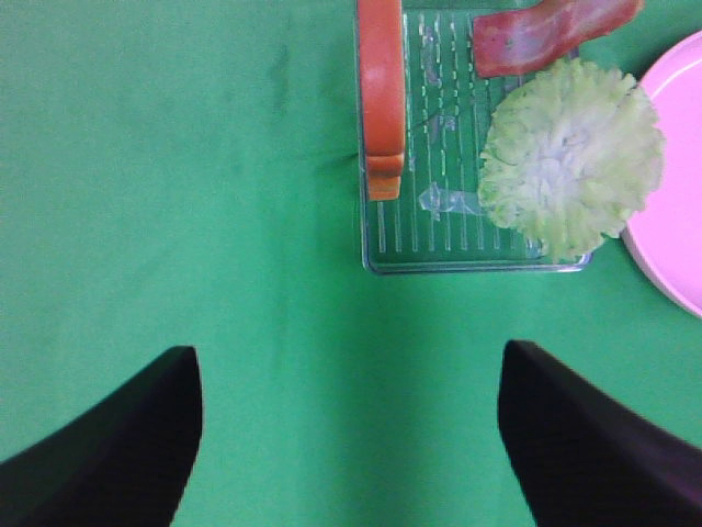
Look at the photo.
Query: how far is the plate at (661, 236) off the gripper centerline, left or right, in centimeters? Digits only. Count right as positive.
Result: +21.2
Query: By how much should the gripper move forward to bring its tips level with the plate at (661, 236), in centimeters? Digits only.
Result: 23.6
